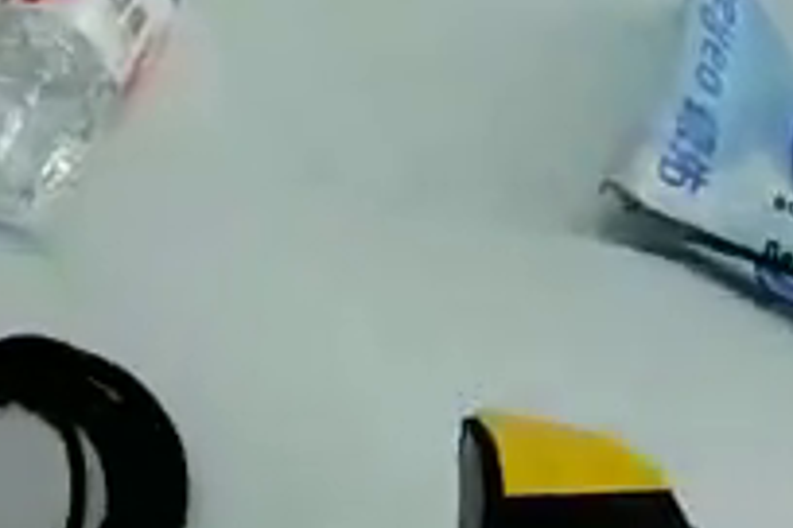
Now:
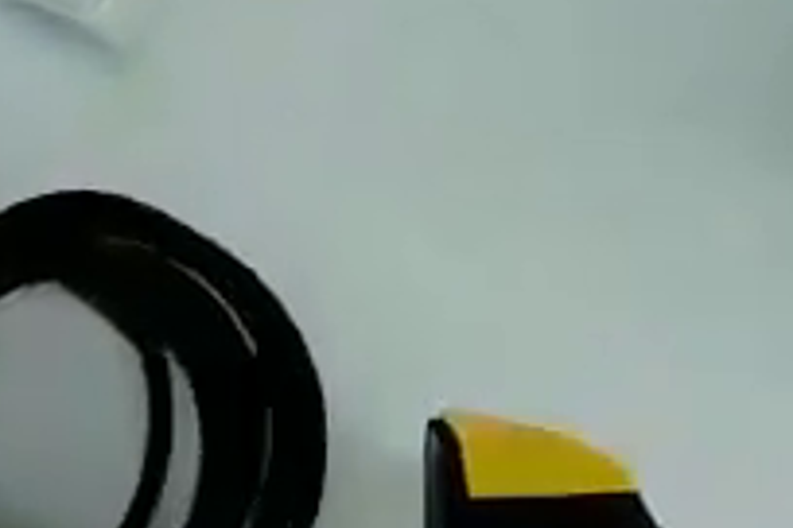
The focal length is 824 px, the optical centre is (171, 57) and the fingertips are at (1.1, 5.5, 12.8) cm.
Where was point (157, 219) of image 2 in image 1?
[76, 352]
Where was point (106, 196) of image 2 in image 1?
[41, 338]
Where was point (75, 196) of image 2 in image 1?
[21, 339]
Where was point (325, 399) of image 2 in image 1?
[187, 460]
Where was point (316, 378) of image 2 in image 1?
[181, 447]
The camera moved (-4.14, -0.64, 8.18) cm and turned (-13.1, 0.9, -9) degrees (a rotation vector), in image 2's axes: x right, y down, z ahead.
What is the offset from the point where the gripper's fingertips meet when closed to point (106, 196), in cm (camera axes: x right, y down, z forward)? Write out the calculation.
Match in image 1: (41, 338)
Lens distortion: too large to triangulate
Depth ≈ 17.5 cm
Right of the camera = (x − centre x) × depth ÷ focal length = (106 − 171) × 17.5 ÷ 824 = -1.4 cm
Down from the camera = (y − centre y) × depth ÷ focal length = (196 − 57) × 17.5 ÷ 824 = 3.0 cm
From the fingertips = (right, down, depth) − fingertips = (-1.4, 3.0, 17.5) − (1.1, 5.5, 12.8) = (-2.5, -2.5, 4.7) cm
Is that point where the fingertips would close? no
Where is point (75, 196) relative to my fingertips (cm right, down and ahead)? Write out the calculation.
Match in image 1: (21, 339)
Lens distortion: too large to triangulate
Depth ≈ 17.7 cm
Right of the camera = (x − centre x) × depth ÷ focal length = (75 − 171) × 17.7 ÷ 824 = -2.1 cm
Down from the camera = (y − centre y) × depth ÷ focal length = (196 − 57) × 17.7 ÷ 824 = 3.0 cm
From the fingertips = (right, down, depth) − fingertips = (-2.1, 3.0, 17.7) − (1.1, 5.5, 12.8) = (-3.2, -2.5, 4.9) cm
Is that point where the fingertips would close? no
